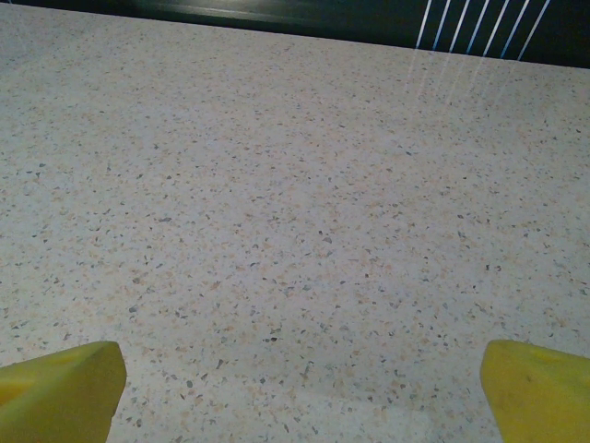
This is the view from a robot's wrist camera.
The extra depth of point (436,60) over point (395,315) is 7.4 inches.
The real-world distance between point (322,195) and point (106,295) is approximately 5.6 inches.
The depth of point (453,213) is 9.4 inches.
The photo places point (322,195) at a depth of 9.6 inches.
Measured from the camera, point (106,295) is 7.5 inches away.
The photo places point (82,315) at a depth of 7.2 inches.
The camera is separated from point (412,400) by 6.4 inches.
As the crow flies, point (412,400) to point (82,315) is 6.6 inches.
